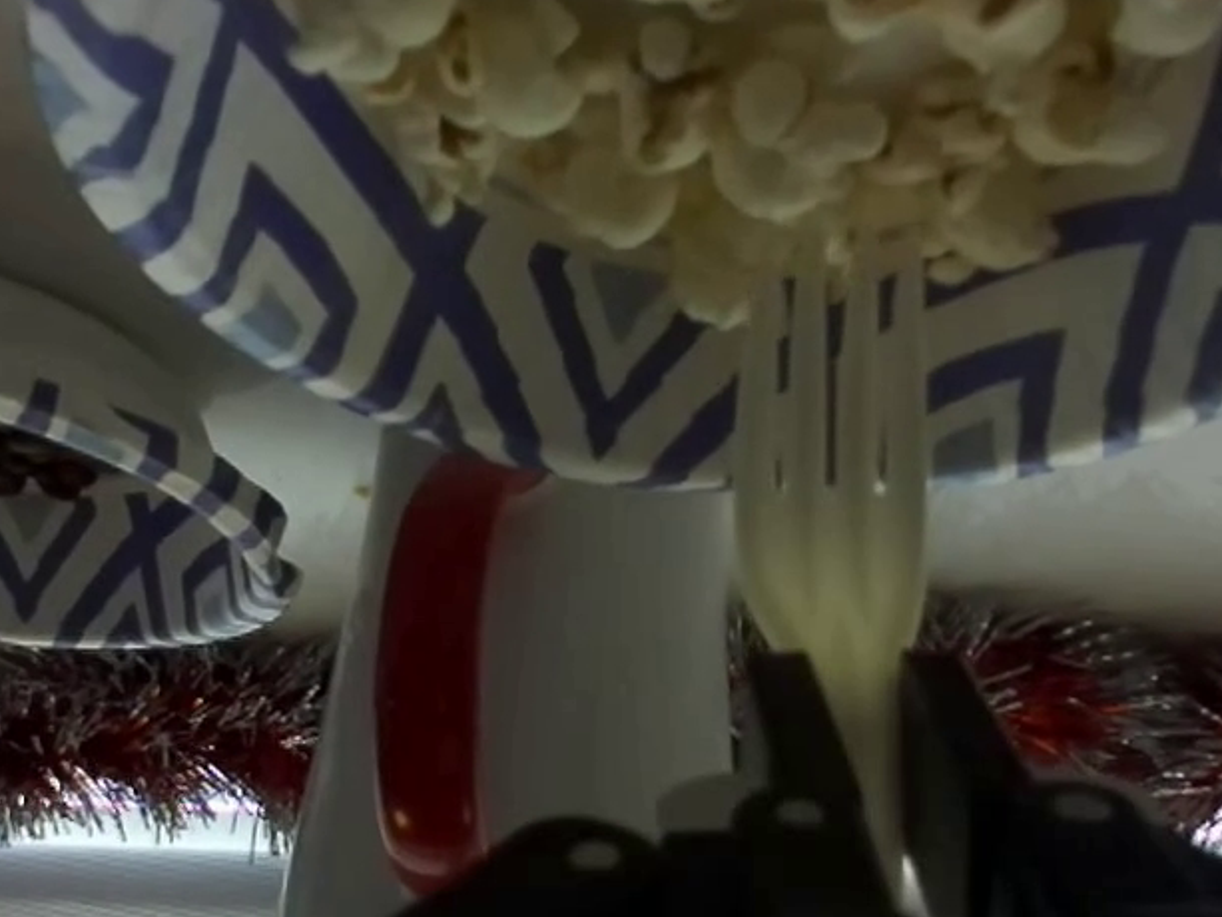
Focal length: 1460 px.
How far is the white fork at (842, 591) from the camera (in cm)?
17.0
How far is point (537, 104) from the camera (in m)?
0.170
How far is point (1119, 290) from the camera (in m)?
0.184
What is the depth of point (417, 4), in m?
0.158
